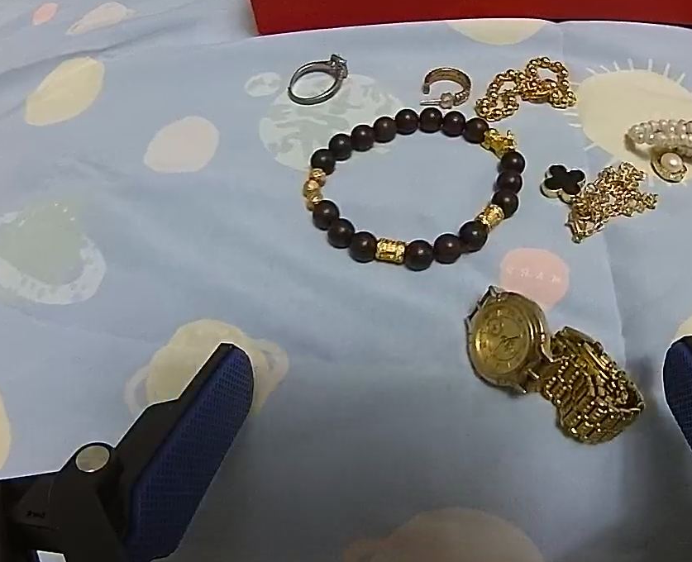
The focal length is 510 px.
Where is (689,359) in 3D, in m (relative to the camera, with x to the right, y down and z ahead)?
(0.070, 0.019, 0.090)

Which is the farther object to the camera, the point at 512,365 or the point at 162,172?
the point at 162,172

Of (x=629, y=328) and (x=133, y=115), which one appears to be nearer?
(x=629, y=328)

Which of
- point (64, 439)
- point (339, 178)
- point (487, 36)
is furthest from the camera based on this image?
point (487, 36)

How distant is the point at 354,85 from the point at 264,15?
0.178 ft

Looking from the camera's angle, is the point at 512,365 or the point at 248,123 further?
the point at 248,123

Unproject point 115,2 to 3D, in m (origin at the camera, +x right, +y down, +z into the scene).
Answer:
(-0.141, -0.148, 0.241)

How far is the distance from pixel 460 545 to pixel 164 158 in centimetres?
15.2

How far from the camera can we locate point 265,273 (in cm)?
14.5

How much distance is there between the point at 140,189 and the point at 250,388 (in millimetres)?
85

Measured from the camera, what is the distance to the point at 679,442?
0.10 m

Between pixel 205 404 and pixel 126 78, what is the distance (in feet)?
0.54

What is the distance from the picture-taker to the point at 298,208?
6.09 inches

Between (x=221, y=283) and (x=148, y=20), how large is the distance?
0.17 metres

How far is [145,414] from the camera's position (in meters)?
0.09

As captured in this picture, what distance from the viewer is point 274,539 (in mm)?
109

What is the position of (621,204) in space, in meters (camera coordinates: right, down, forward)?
(0.084, -0.022, 0.140)

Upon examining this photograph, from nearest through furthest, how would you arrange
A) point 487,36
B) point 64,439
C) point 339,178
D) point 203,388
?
point 203,388
point 64,439
point 339,178
point 487,36

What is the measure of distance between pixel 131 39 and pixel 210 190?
119 millimetres

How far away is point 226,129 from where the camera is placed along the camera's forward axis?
6.94 inches

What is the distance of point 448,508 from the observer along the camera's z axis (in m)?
0.11

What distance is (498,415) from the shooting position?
11.7cm

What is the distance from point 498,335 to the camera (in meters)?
0.12
